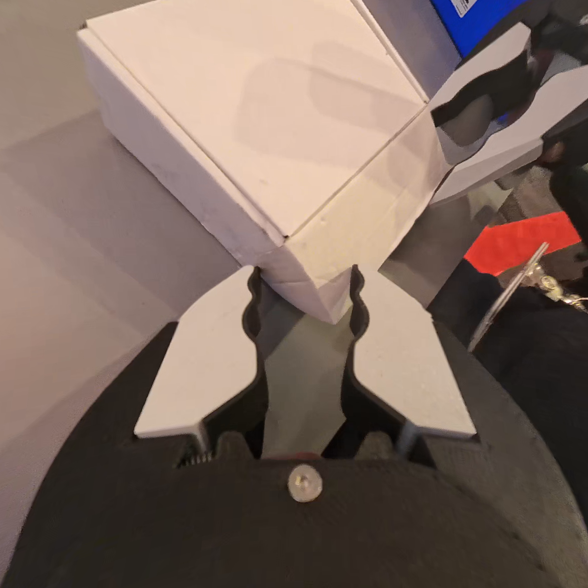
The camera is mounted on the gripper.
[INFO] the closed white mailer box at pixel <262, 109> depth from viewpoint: 12.4cm
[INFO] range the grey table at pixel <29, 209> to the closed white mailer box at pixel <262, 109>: 11.5cm
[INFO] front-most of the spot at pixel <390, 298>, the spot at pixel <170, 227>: the spot at pixel <390, 298>
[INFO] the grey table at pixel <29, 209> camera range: 13.2cm
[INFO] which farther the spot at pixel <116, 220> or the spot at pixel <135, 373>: the spot at pixel <116, 220>
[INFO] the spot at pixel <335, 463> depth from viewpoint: 5.2cm
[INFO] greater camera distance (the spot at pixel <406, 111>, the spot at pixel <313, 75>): the spot at pixel <406, 111>
